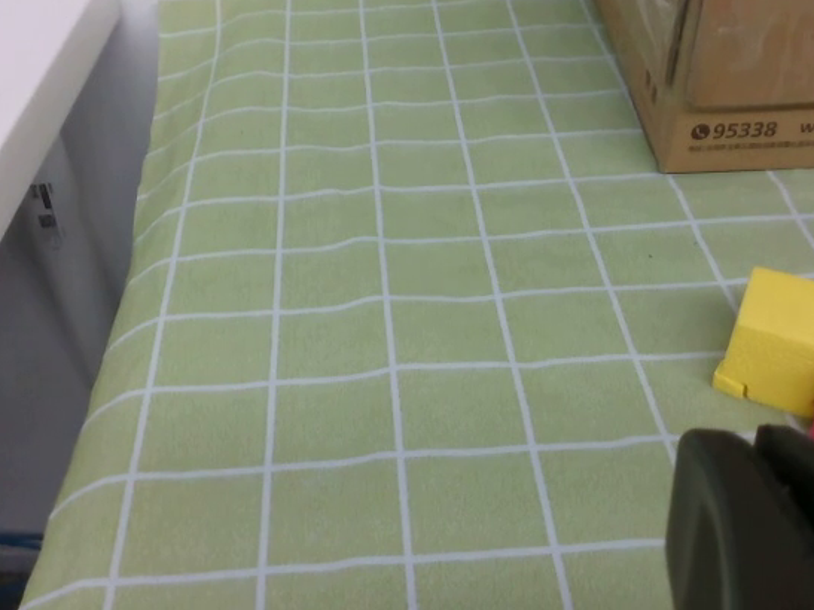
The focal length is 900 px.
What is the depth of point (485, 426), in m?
0.343
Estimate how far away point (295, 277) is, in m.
0.412
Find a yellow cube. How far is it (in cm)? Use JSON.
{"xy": [784, 351], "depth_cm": 32.5}
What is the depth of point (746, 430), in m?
0.336
